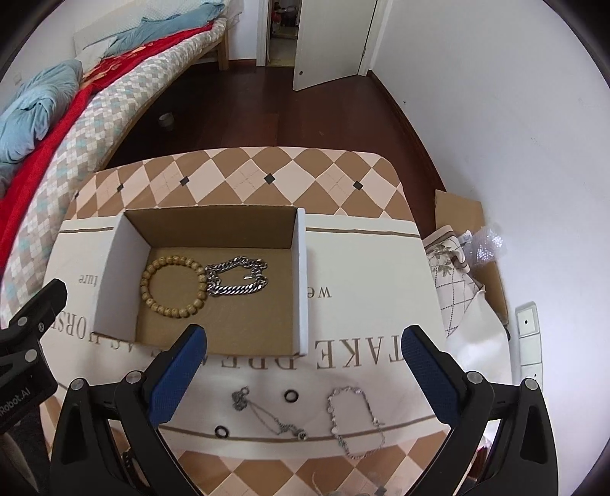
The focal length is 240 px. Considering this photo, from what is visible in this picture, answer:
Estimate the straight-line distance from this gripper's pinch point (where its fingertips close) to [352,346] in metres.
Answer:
0.114

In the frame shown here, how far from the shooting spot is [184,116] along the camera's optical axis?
3.445 feet

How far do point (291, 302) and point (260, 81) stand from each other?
1.698m

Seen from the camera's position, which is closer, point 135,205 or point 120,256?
point 120,256

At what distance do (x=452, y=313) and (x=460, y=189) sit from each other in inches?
22.37

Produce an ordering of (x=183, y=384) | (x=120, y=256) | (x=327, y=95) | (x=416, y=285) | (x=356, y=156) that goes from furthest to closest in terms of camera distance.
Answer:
(x=327, y=95) → (x=356, y=156) → (x=416, y=285) → (x=120, y=256) → (x=183, y=384)

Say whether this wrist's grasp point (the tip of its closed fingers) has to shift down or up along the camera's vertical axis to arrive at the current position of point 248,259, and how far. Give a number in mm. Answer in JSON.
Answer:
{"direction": "up", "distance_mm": 37}

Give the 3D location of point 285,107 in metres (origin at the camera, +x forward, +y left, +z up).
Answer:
(1.139, 0.102, 0.871)

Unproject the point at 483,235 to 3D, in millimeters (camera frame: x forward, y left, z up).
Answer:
(580, -569, 76)

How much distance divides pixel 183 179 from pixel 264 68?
1.841m

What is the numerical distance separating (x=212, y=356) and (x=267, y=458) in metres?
0.115

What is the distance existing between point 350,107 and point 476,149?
0.864 m

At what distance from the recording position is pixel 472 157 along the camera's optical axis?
67.6 centimetres

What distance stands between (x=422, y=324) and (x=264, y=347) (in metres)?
0.175

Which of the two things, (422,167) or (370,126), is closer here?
(422,167)

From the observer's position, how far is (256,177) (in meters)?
0.296

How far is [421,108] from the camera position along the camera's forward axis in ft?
3.125

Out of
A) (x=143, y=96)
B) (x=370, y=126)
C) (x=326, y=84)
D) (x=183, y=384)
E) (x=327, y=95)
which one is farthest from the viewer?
(x=326, y=84)

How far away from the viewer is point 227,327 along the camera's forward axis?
214 mm

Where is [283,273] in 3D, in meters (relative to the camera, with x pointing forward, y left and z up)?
(0.244, 0.020, -0.014)

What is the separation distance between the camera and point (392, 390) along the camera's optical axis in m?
0.203

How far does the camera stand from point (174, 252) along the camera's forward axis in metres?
0.240

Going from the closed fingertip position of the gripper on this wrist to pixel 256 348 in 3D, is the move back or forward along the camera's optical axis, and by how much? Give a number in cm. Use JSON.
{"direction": "forward", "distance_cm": 8.0}

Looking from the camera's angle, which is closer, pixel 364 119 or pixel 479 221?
pixel 479 221

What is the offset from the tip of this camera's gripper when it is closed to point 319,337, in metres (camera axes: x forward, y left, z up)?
(0.092, -0.015, -0.039)

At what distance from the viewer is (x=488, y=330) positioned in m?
0.489

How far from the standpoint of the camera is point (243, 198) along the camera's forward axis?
279 millimetres
